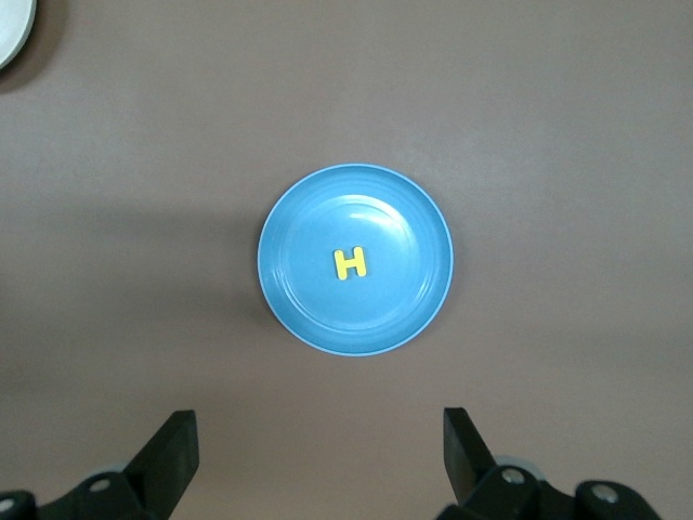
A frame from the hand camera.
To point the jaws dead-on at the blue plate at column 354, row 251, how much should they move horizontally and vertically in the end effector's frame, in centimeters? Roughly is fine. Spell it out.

right two centimetres; up four centimetres

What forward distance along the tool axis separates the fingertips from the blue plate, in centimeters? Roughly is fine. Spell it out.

twenty-eight centimetres

